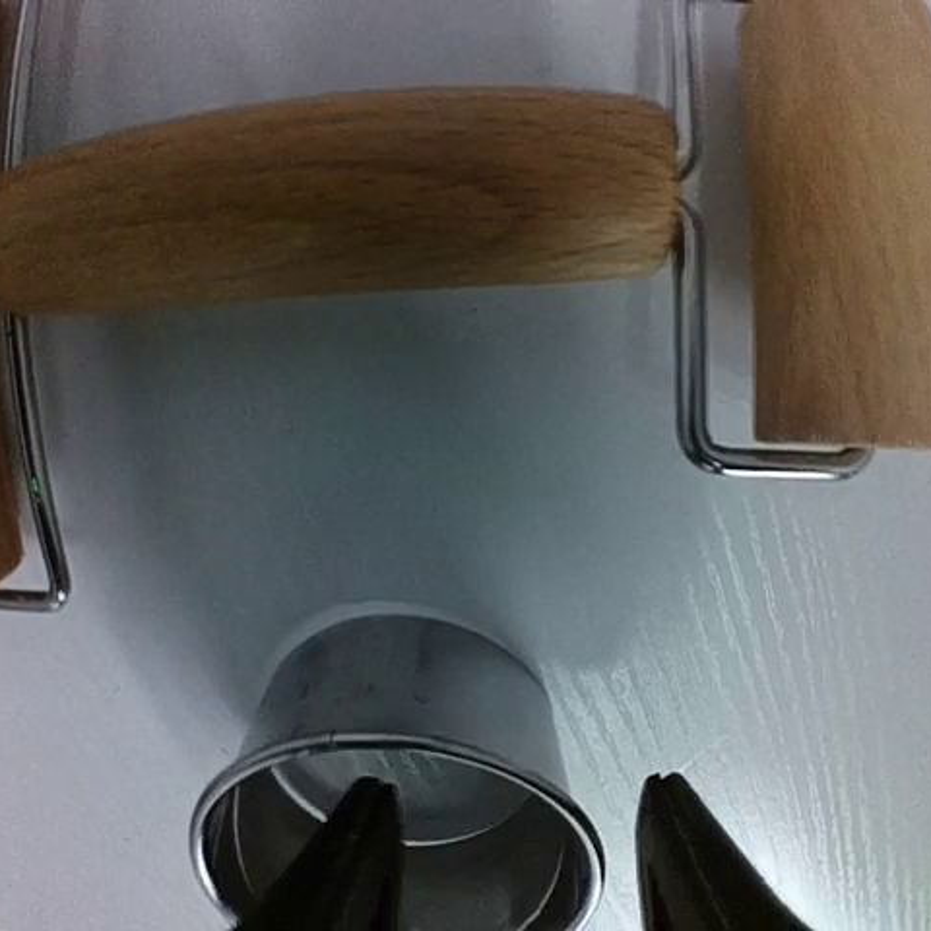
Compute the lateral displacement of the wooden rolling pin at x=324, y=192 from the center of the fingertips. [m] Left 0.024 m.
Guess how far the wooden rolling pin at x=324, y=192 is from the lens. [m] 0.065 m.
In the wrist cam, what up/down offset separates the end effector's pointing axis from the wooden rolling pin at x=324, y=192? [m] Up 0.085 m.
